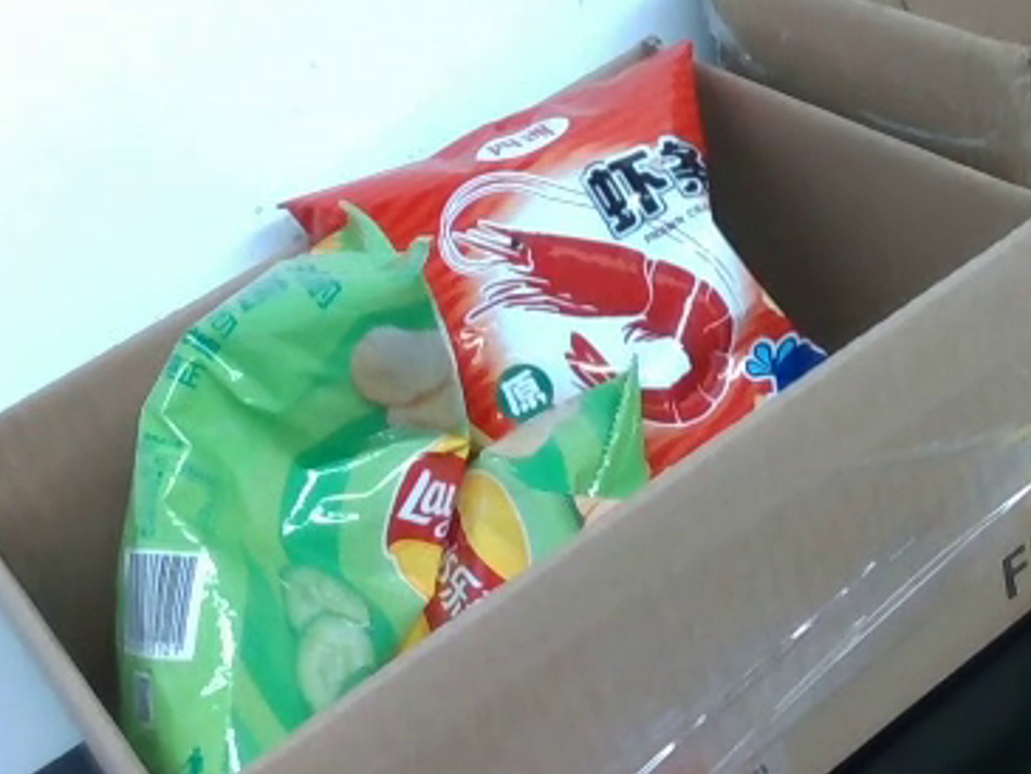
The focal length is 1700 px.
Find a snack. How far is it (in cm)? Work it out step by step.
Pixel: (306, 444)
Opposite edges: (133, 490), (447, 532)
Apparent span = √((447 - 133)² + (532 - 490)²) = 317 px
Actual span ≈ 9.5 cm
Distance = focal length · actual span / apparent span = 1700 · 9.5 / 317 = 50.9 cm
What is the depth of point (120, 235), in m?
0.580
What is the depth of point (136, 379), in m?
0.578
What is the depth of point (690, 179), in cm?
59.1
